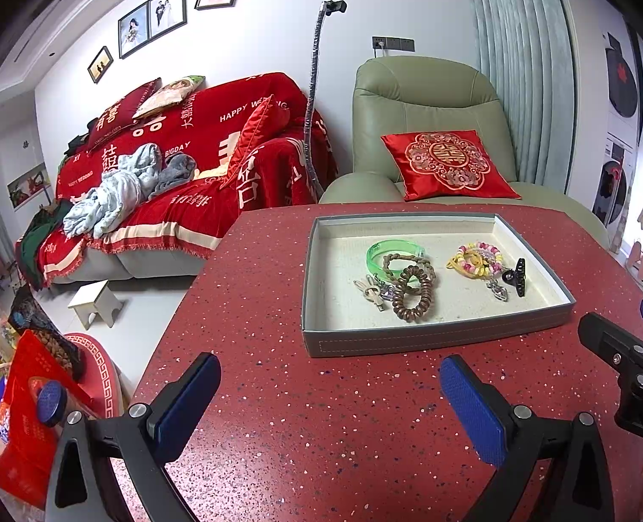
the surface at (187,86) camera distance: 1212 mm
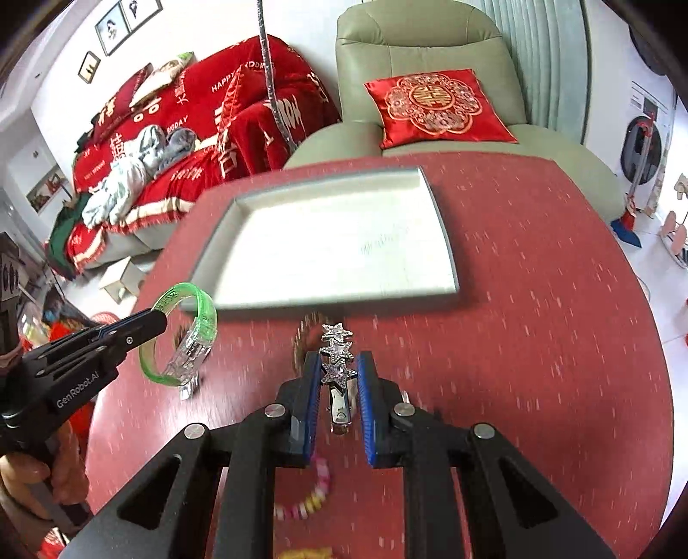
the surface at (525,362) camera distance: 182 mm
